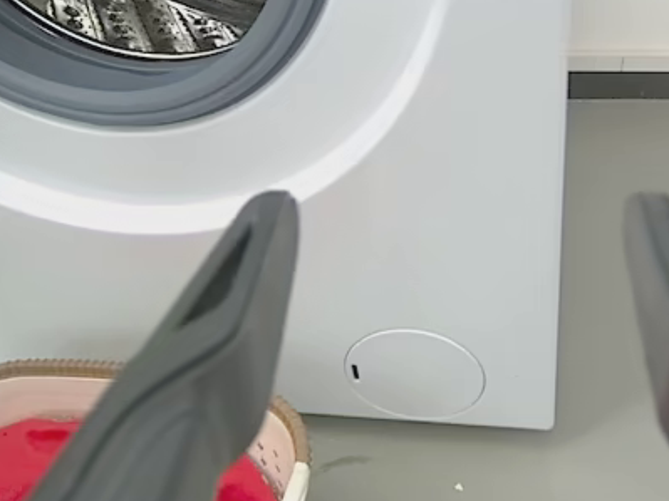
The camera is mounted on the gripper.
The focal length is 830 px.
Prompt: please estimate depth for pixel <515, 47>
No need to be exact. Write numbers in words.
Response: four hundred sixty-four millimetres

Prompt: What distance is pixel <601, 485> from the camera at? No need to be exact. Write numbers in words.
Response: six hundred seventy-nine millimetres

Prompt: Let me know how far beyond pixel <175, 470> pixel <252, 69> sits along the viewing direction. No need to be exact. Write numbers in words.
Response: four hundred fifty-seven millimetres

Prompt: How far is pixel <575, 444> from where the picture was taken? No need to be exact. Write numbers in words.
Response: seven hundred twelve millimetres

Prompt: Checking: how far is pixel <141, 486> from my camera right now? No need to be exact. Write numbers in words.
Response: seventy-six millimetres

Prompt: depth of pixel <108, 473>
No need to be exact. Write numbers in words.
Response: seventy-six millimetres

